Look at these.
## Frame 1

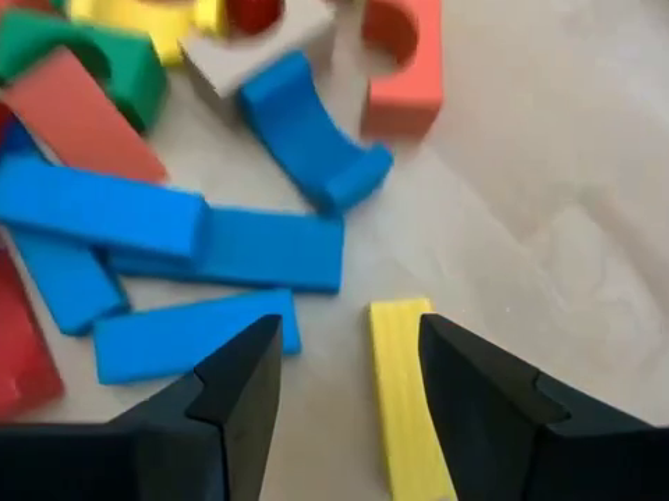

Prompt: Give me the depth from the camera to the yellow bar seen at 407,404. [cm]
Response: 16.6

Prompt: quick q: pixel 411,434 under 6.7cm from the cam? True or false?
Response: false

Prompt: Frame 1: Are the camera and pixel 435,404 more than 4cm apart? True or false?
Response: true

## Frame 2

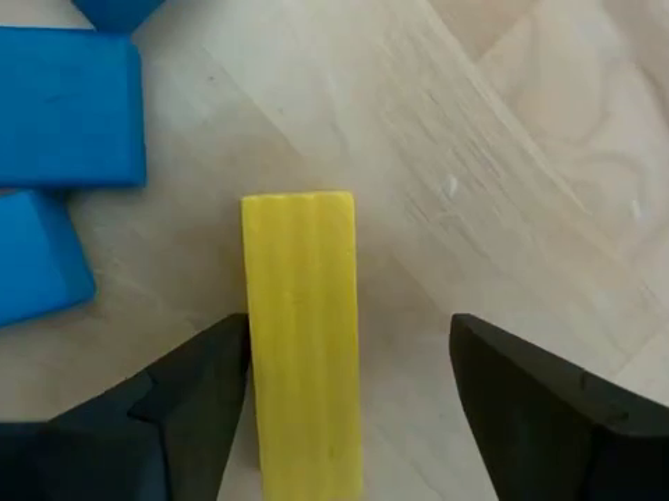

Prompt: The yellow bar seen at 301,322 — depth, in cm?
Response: 9.6

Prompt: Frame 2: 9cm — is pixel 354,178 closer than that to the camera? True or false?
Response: false

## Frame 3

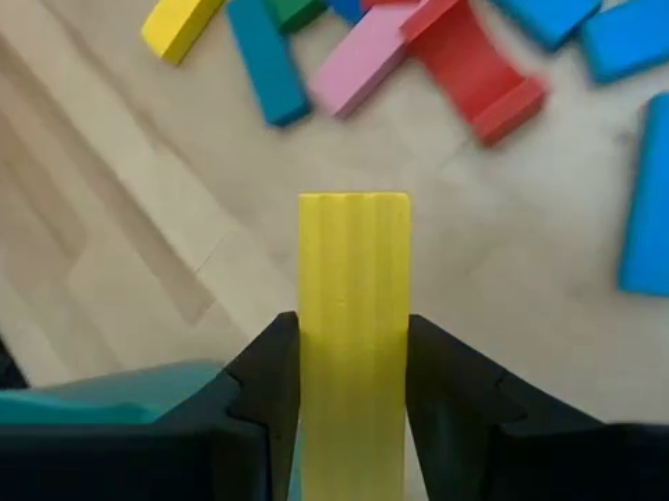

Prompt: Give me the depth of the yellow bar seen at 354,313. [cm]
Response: 9.7

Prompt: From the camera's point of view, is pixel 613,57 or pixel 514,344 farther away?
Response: pixel 514,344

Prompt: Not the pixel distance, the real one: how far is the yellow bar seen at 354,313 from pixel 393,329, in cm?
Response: 0.9

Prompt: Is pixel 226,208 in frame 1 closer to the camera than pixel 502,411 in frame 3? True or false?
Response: false

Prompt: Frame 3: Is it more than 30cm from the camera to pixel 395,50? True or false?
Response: false

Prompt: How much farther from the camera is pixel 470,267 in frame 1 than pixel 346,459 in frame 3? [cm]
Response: 9.7

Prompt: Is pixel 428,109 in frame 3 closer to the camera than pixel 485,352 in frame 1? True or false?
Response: false

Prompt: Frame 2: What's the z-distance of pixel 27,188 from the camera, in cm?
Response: 8.4

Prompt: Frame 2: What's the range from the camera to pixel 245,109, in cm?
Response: 10.3

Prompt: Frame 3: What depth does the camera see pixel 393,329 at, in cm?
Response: 9.8

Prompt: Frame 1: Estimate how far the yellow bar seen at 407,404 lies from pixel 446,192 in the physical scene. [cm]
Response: 9.3

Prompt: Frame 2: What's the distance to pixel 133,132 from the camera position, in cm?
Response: 8.6

